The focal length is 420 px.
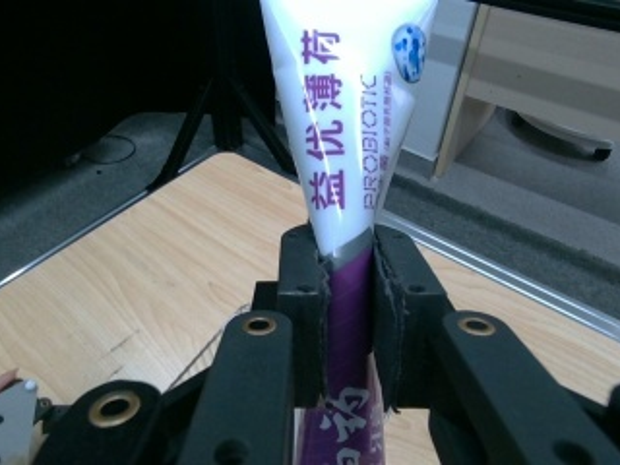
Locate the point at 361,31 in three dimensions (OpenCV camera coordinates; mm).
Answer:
(10, -40, 84)

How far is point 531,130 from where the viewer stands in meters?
1.778

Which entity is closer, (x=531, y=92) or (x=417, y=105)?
(x=531, y=92)

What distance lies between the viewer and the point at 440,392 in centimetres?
7.5

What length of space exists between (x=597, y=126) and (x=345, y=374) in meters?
1.358

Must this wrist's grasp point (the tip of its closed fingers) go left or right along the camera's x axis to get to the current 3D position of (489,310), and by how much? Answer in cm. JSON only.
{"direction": "right", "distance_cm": 16.7}

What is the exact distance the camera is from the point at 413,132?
58.95 inches

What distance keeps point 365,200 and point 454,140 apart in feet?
4.926

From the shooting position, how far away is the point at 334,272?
93 mm

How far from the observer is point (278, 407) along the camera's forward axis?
0.054m

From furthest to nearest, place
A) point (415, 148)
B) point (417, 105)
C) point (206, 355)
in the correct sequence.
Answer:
point (415, 148), point (417, 105), point (206, 355)

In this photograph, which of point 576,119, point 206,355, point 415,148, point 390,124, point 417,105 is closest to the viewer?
point 390,124

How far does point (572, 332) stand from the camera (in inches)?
15.54

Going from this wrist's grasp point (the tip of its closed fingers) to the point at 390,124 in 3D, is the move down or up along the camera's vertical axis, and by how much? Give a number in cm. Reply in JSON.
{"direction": "up", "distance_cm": 3.1}

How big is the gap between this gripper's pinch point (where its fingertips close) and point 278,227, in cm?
37.8

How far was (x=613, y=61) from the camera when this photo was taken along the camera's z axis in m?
1.062

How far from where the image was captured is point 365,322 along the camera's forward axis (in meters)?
0.095

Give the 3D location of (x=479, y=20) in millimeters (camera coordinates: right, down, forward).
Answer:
(477, -597, 1182)

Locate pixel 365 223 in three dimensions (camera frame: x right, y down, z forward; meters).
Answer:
(0.012, -0.002, 0.092)

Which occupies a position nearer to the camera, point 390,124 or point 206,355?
point 390,124

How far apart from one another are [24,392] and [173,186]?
13.49 inches

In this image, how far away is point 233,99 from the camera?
1.540m

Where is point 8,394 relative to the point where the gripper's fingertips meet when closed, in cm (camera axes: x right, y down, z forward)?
(-16.9, 7.8, 10.8)

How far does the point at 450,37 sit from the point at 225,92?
0.764 metres

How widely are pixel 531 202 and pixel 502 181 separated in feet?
0.430

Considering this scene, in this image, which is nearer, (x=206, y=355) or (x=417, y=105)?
(x=206, y=355)

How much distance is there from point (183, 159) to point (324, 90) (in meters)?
1.540
